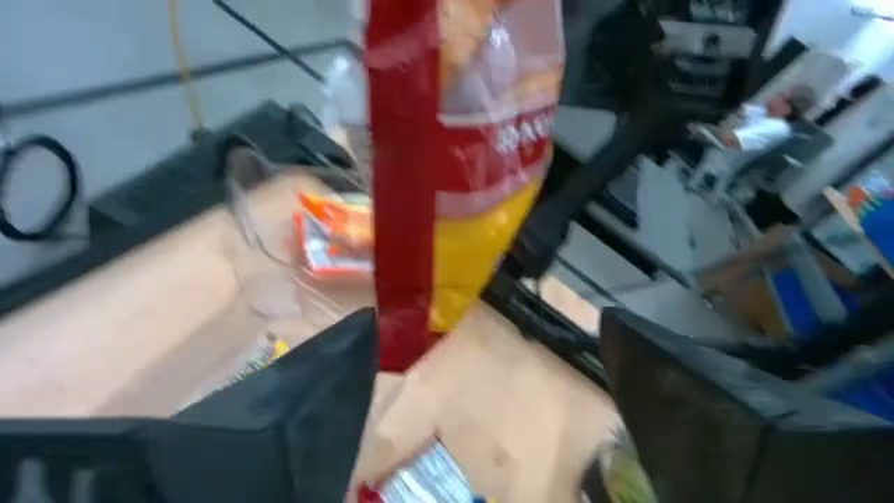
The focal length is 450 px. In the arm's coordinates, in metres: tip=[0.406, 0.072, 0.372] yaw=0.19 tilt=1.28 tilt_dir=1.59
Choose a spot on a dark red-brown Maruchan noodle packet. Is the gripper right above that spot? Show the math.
Dark red-brown Maruchan noodle packet: at (464, 55)
Spot straight below the gripper: below the picture
Gap right in the picture ≈ -0.034 m
Gap up in the picture ≈ 0.022 m
Picture right, in the arm's axes = (cos(yaw), sin(yaw)) = (cos(0.19), sin(0.19)) = (0.982, 0.189)
Picture up, in the arm's axes = (-sin(yaw), cos(yaw)) = (-0.189, 0.982)
Move = gap right × picture right + gap up × picture up = -0.034 × (0.982, 0.189) + 0.022 × (-0.189, 0.982) = (-0.038, 0.015) m
Target = tip + move = (0.406, 0.072) + (-0.038, 0.015) = (0.368, 0.087) m
Length of the move = √((-0.038)² + 0.015²) = 0.041 m
Lined up (within 0.02 m)? 0.041 ≥ 0.02, so no
